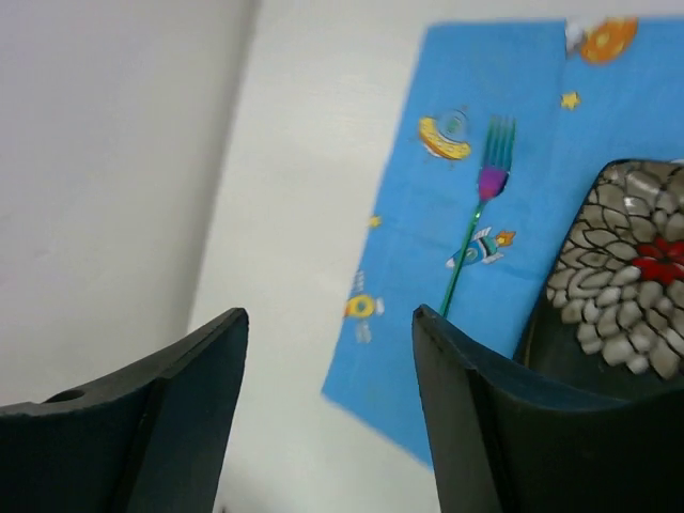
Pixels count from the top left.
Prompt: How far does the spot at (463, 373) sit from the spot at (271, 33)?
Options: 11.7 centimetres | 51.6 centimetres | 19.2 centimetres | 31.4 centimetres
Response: 51.6 centimetres

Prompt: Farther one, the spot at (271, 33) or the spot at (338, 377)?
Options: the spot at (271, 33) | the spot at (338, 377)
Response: the spot at (271, 33)

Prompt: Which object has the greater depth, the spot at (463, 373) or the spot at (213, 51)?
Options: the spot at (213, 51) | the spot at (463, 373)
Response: the spot at (213, 51)

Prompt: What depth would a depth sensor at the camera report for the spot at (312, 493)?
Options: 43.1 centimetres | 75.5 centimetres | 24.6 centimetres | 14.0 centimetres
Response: 43.1 centimetres

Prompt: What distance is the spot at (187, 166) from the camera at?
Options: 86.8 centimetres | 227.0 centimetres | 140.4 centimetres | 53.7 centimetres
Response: 53.7 centimetres

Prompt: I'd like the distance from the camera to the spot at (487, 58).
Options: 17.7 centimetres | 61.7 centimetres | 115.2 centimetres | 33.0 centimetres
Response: 33.0 centimetres

